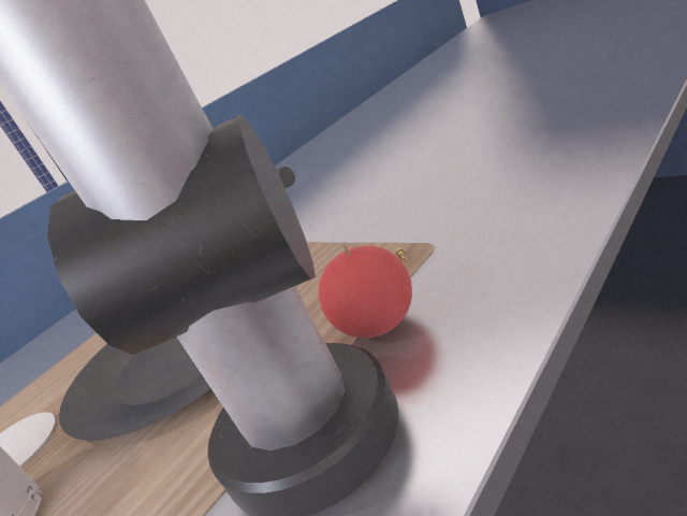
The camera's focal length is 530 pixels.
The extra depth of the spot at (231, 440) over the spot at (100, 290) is 97 mm.
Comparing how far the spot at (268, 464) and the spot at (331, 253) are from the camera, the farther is the spot at (331, 253).
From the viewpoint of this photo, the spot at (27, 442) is 535 mm away.
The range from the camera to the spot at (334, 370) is 354 mm.
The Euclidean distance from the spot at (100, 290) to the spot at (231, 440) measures 152 mm.
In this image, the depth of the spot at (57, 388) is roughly 624 mm.
